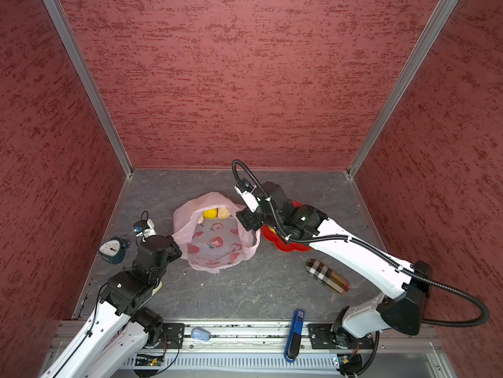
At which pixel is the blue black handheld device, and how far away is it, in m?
(299, 315), 0.767 m
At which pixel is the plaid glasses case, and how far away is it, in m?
(335, 281), 0.842 m
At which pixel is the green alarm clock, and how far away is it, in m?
(112, 249), 0.899 m
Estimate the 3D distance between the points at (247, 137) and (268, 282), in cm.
64.2
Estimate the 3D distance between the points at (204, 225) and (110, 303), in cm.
55.5
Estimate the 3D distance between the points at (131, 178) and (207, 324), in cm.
81.5
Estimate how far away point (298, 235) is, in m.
0.506
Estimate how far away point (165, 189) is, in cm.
116.0
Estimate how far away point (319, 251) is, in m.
0.516
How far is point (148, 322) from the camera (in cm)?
65.2
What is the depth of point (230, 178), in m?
1.209
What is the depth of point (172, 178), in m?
1.207
